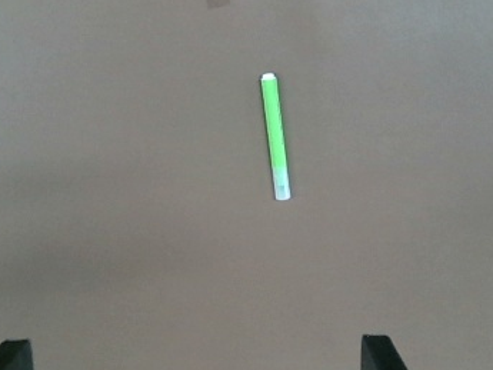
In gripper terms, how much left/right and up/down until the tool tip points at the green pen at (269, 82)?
4.5 cm right; 8.3 cm up.
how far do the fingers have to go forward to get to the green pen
Roughly 41.1 cm.
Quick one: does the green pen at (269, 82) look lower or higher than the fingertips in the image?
Higher.
